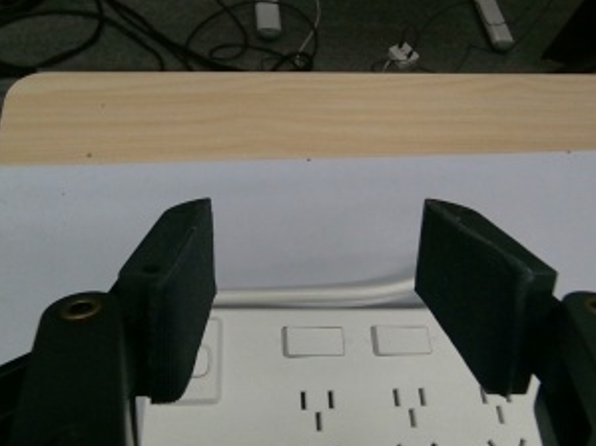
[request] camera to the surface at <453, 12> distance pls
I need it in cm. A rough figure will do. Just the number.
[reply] 136
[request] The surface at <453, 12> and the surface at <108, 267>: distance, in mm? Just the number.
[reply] 1436
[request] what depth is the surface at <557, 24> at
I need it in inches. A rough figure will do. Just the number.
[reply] 55
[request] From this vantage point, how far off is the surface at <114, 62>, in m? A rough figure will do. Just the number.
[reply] 1.12
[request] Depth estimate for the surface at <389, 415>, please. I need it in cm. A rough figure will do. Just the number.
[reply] 20
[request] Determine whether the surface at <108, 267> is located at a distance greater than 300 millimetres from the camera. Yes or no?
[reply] No.
